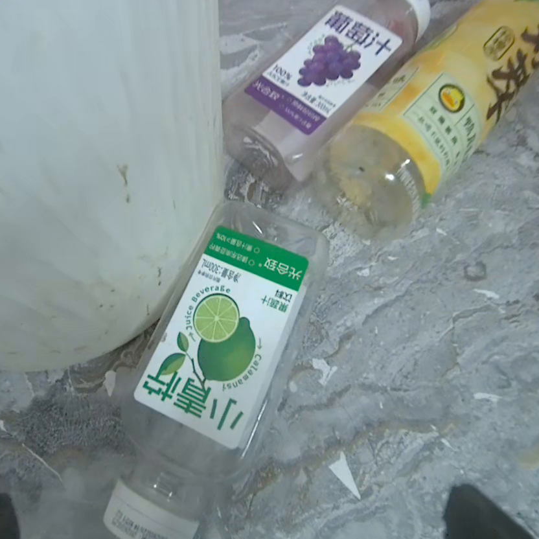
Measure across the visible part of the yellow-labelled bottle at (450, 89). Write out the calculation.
True size ≈ 5.7 cm
Endpoints: (413, 57), (492, 126)
Apparent size = √((492 − 413)² + (126 − 57)²) = 105 px
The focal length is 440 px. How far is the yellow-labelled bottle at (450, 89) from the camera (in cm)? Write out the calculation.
Depth = focal length × true size ÷ apparent size = 440 × 5.7 ÷ 105 = 23.9 cm
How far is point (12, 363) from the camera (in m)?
0.22
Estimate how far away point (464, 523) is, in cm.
8.7
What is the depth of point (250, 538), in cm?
21.0
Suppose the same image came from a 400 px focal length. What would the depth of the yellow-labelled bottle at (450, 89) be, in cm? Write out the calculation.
Depth = focal length × true size ÷ apparent size = 400 × 5.7 ÷ 105 = 21.7 cm
